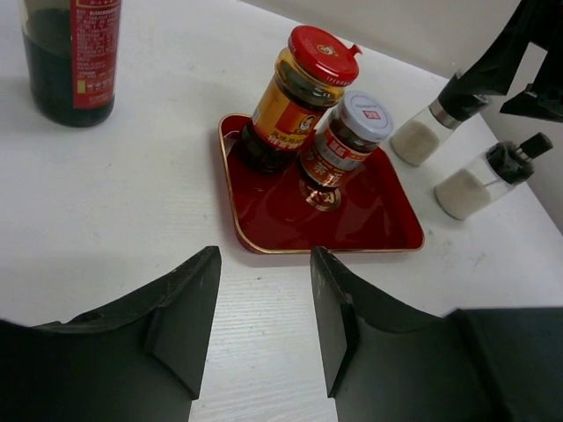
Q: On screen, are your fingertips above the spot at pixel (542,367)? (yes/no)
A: Yes
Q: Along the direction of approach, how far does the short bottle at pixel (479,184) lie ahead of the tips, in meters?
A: ~0.23 meters
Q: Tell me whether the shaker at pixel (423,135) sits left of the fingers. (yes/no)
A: No
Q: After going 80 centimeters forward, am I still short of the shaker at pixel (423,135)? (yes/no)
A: No
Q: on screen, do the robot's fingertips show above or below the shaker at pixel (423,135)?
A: Below
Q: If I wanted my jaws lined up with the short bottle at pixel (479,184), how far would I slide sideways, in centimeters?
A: Right 27 centimeters
